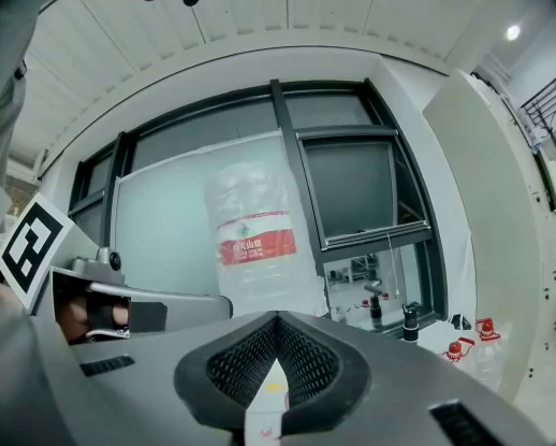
<question>Please compute the straight-line distance between point x=229, y=322 and point x=218, y=140.
a: 717.6 cm b: 150.6 cm c: 328.7 cm</question>
<answer>b</answer>
<question>How long would a straight line from point x=173, y=132 to point x=338, y=90 be?
a: 21.9 cm b: 84.8 cm c: 166.9 cm d: 43.0 cm</question>
<answer>c</answer>
<question>What's the range from the camera to point x=172, y=199?
a: 202.9 cm b: 369.5 cm c: 111.4 cm d: 672.8 cm</question>
<answer>c</answer>
<question>Point x=181, y=98 is how far from the camera?
a: 117.9 cm b: 254.8 cm</question>
<answer>a</answer>
<question>how far away is point x=229, y=322 from the camera in this shot
a: 8.2 cm b: 4.7 cm c: 2.7 cm d: 14.4 cm</question>
<answer>a</answer>
